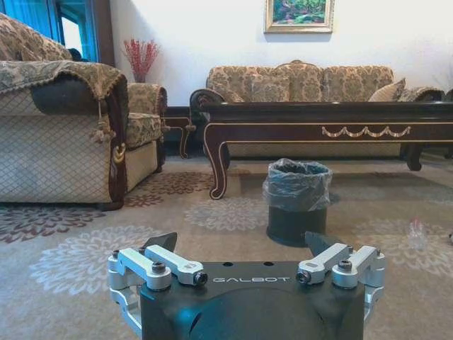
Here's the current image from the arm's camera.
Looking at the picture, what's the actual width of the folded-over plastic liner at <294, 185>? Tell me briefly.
The estimated width of the folded-over plastic liner at <294, 185> is 8.6 inches.
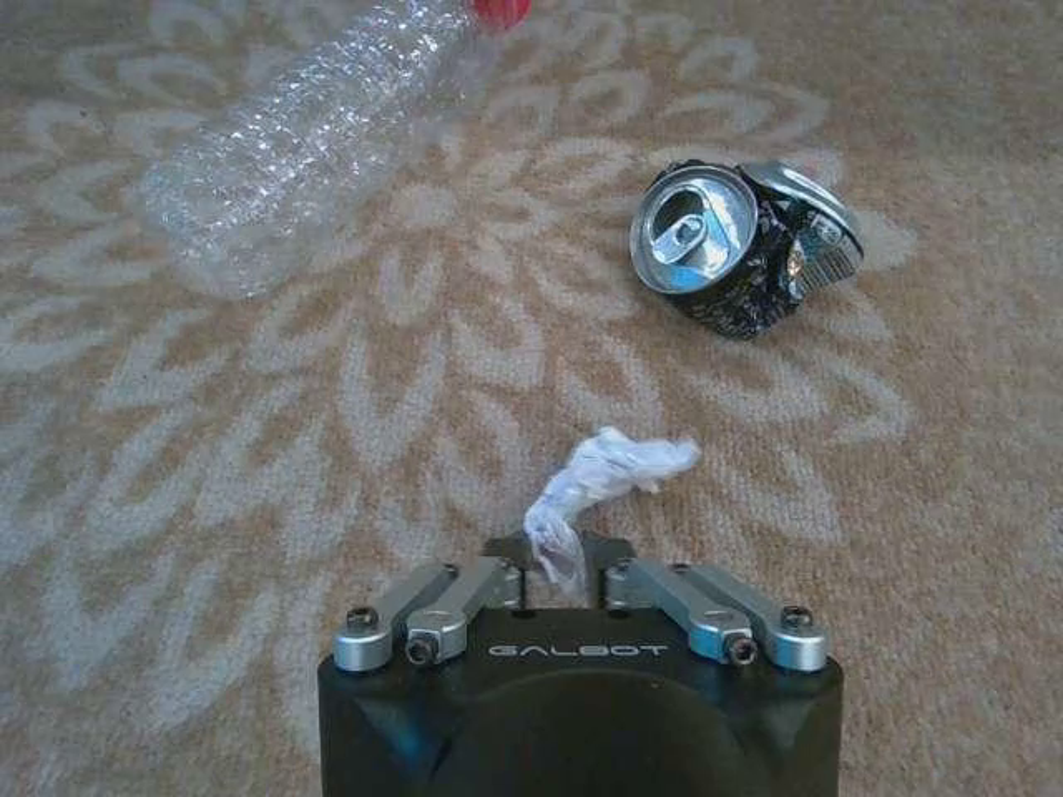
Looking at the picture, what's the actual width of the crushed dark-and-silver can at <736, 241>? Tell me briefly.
The estimated width of the crushed dark-and-silver can at <736, 241> is 3.2 inches.
